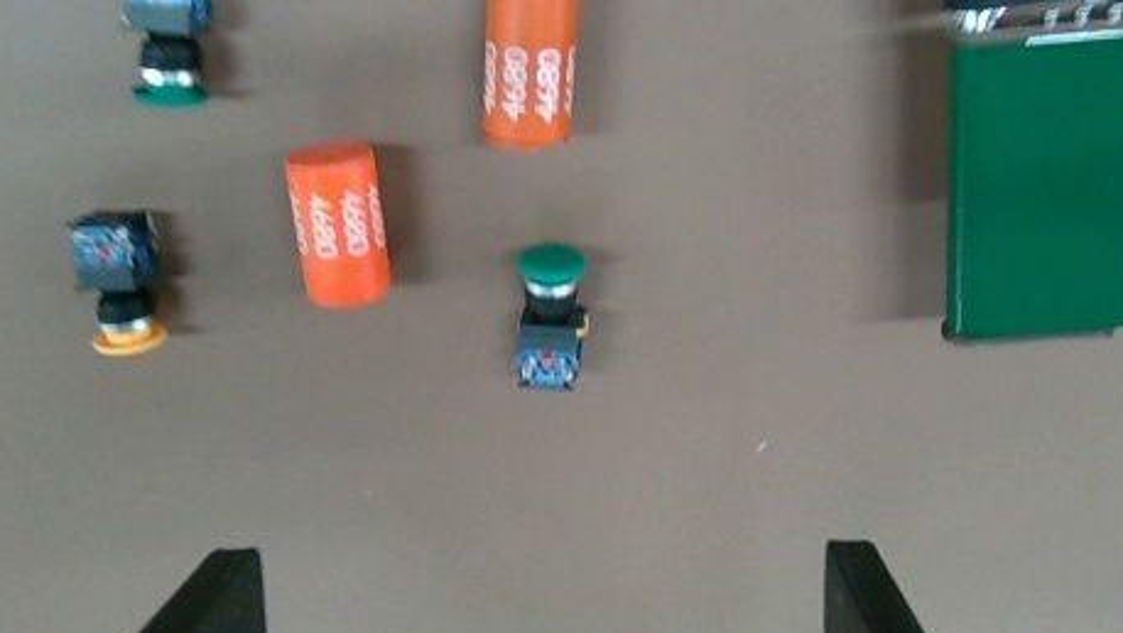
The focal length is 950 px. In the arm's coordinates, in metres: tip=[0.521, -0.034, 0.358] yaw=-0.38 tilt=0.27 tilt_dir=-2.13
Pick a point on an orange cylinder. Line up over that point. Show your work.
Orange cylinder: pixel (334, 177)
Going straight down, the gripper lands at: (623, 81)
Gap right in the picture ≈ -0.149 m
Gap up in the picture ≈ -0.040 m
Picture right, in the arm's axes = (cos(yaw), sin(yaw)) = (cos(-0.38), sin(-0.38)) = (0.929, -0.371)
Picture up, in the arm's axes = (-sin(yaw), cos(yaw)) = (0.371, 0.929)
Move = gap right × picture right + gap up × picture up = -0.149 × (0.929, -0.371) + (-0.040) × (0.371, 0.929) = (-0.153, 0.018) m
Target = tip + move = (0.521, -0.034) + (-0.153, 0.018) = (0.368, -0.016) m
Distance to move = √((-0.153)² + 0.018²) = 0.154 m
Lined up before the move (within 0.02 m)? 0.154 ≥ 0.02, so no
